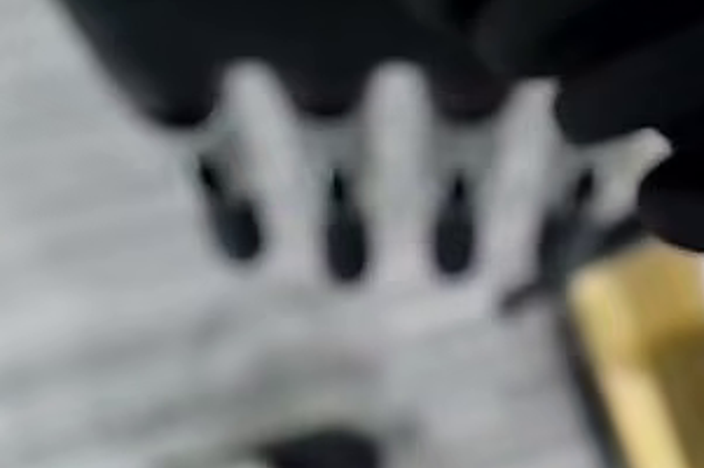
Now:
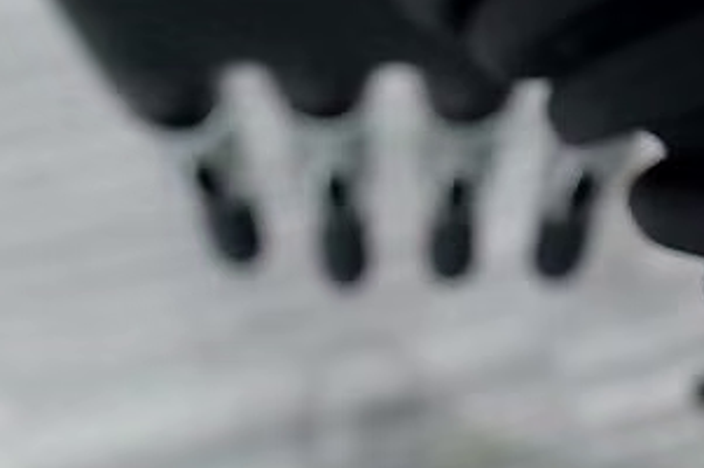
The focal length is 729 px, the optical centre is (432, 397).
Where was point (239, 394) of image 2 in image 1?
[37, 320]
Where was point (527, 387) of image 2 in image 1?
[336, 304]
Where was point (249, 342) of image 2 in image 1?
[44, 267]
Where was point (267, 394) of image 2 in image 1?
[68, 319]
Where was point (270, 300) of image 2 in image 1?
[64, 223]
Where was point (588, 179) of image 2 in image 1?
on the gripper
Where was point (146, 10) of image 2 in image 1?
on the gripper
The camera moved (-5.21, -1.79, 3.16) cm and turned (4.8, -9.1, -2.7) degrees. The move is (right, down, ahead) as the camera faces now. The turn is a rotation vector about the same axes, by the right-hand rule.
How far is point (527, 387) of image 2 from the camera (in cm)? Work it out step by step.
Match in image 1: (336, 304)
Lens distortion: small
Corrected for the turn = (336, 304) rotated by (-4.8, 9.1, 2.7) degrees = (456, 365)
Shift in x = 456 - 527 = -71 px
Pixels from centre = 456 - 432 = 24 px
Depth = (focal length * move right - pixels from centre * move ahead) / shift = (729 * (-5.21) - 24 * 3.16) / (-71) = (-3798.09 - 75.84) / (-71) = -3873.93 / (-71) = 54.6 cm
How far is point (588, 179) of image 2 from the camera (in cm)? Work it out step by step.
Match in image 1: it moves with the camera, so can't triangulate
Depth by eye ~ 15.9 cm
